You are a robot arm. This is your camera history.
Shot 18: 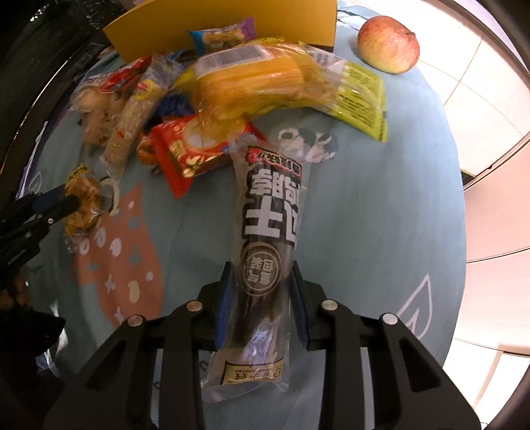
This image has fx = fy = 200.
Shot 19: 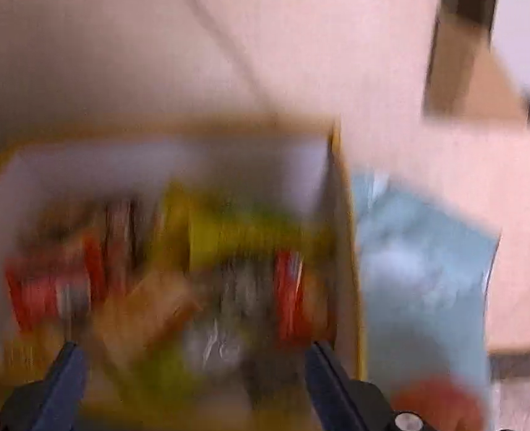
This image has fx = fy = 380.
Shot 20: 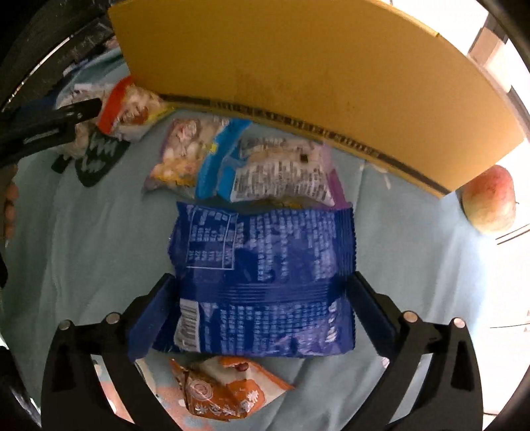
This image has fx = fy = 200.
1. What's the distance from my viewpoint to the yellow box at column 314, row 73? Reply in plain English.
Roughly 3.8 inches.
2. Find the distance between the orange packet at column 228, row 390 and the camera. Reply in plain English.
Close to 2.9 inches.
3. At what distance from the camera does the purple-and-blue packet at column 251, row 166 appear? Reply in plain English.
Roughly 4.8 inches.
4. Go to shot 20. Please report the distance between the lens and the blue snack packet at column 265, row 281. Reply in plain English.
That's 3.5 inches.
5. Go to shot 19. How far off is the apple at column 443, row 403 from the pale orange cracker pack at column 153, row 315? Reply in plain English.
roughly 8.1 inches
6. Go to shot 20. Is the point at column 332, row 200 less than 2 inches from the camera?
no
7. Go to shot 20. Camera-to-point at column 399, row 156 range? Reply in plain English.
Roughly 5.0 inches.
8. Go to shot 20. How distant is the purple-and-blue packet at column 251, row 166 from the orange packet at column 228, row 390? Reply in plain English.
The distance is about 5.0 inches.
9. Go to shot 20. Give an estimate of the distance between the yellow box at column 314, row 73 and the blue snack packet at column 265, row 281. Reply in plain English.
That's roughly 4.6 inches.
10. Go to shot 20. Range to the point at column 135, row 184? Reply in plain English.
About 5.4 inches.
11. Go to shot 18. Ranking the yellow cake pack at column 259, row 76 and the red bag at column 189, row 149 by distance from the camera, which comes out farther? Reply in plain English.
The red bag, I'd say.
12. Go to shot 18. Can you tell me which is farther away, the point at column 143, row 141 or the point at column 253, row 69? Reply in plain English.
the point at column 143, row 141
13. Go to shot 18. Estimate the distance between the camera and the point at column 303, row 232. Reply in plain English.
Its depth is about 5.3 inches.
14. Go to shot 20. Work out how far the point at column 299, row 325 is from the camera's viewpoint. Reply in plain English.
Somewhere near 3.4 inches.
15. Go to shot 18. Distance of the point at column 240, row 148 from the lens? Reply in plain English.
I'd estimate 4.8 inches.
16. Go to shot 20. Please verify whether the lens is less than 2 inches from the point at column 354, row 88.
no
